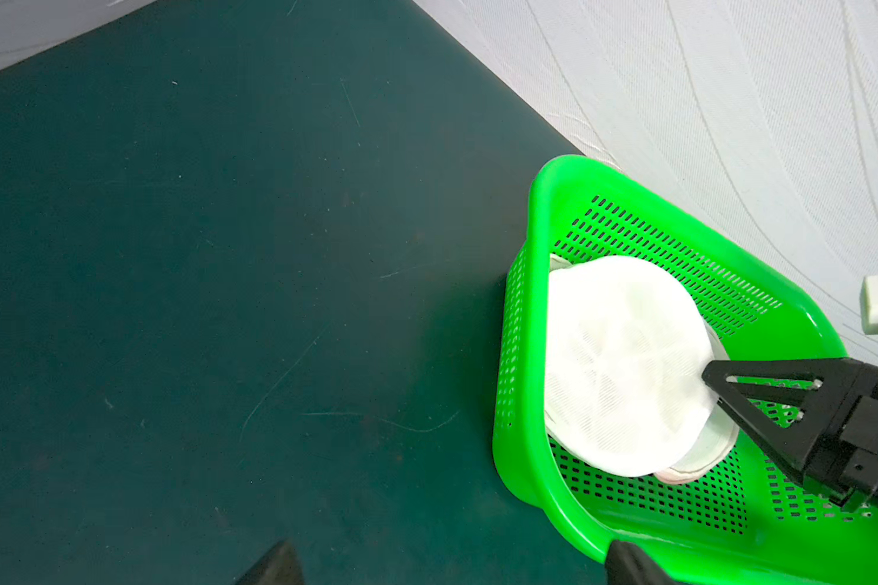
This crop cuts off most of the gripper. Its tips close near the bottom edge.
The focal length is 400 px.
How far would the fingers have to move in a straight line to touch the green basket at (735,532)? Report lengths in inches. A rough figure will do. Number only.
15
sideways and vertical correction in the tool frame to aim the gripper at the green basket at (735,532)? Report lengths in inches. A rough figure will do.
10 to the right; 9 down
